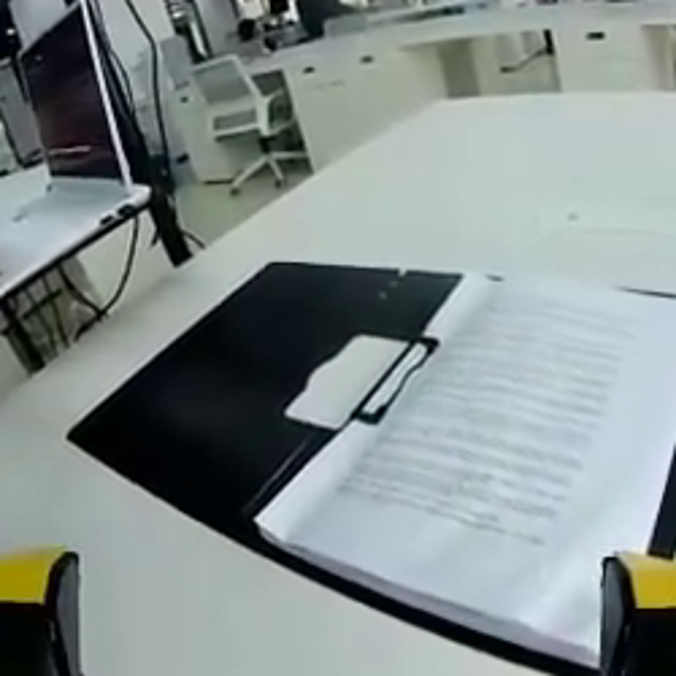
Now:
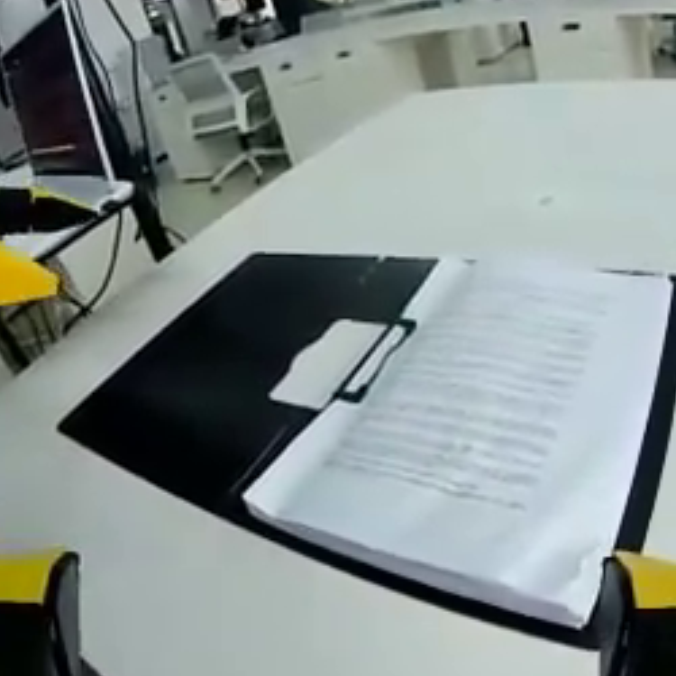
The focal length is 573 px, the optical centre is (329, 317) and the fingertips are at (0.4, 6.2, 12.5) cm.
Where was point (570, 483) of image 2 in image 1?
[592, 516]
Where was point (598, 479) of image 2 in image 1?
[621, 513]
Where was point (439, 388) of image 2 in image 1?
[460, 411]
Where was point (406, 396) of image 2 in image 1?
[426, 419]
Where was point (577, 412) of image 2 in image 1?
[601, 441]
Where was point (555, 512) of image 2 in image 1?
[576, 547]
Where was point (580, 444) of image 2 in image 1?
[603, 476]
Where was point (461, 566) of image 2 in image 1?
[478, 602]
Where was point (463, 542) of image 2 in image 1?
[481, 576]
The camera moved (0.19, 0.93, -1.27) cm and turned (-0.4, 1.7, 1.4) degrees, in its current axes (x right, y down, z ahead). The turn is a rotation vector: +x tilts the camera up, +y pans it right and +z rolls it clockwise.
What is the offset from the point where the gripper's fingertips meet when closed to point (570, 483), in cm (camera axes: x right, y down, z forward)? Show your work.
Match in image 1: (592, 516)
Lens distortion: too large to triangulate
Depth ~ 28.1 cm
Right of the camera ~ 13.0 cm
Down from the camera ~ 8.9 cm
From the fingertips = (right, down, depth) - fingertips = (13.0, 8.9, 28.1) - (0.4, 6.2, 12.5) = (12.6, 2.7, 15.6) cm
Would the fingertips close on that exact spot? no
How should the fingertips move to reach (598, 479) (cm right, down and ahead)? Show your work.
Match in image 1: (621, 513)
Lens distortion: too large to triangulate
Depth ~ 27.6 cm
Right of the camera ~ 14.5 cm
Down from the camera ~ 8.8 cm
From the fingertips = (right, down, depth) - fingertips = (14.5, 8.8, 27.6) - (0.4, 6.2, 12.5) = (14.1, 2.6, 15.1) cm
Would the fingertips close on that exact spot? no
